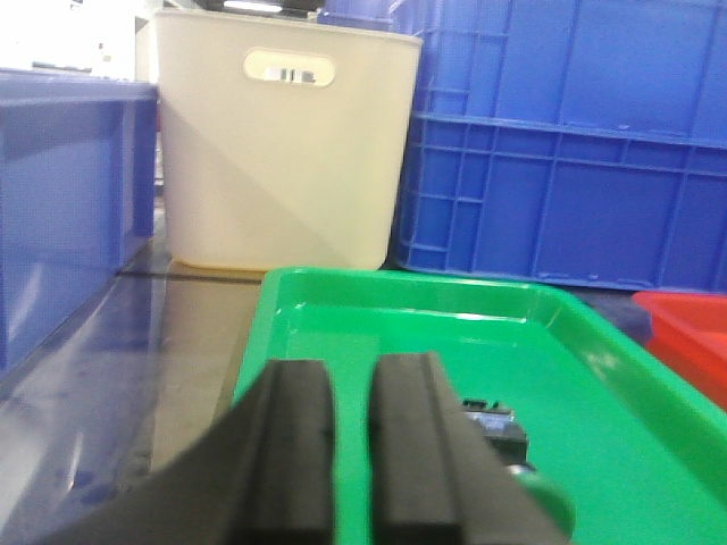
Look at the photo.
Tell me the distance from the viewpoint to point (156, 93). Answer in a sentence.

The depth of point (156, 93) is 51.5 cm.

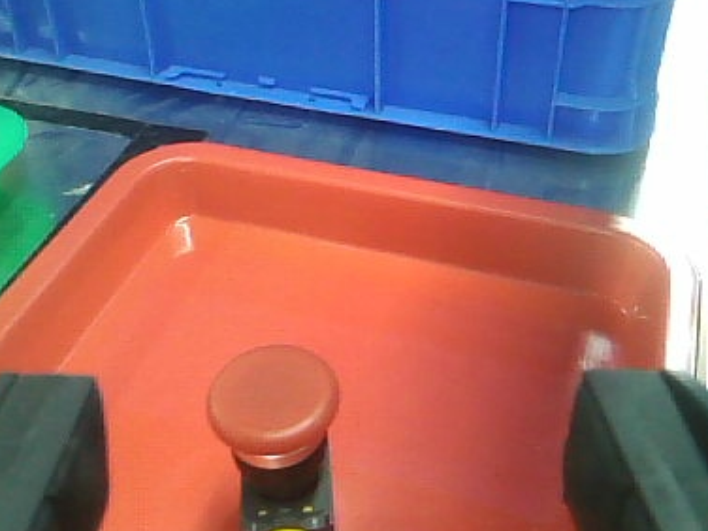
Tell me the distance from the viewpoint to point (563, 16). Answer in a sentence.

The depth of point (563, 16) is 43.3 cm.

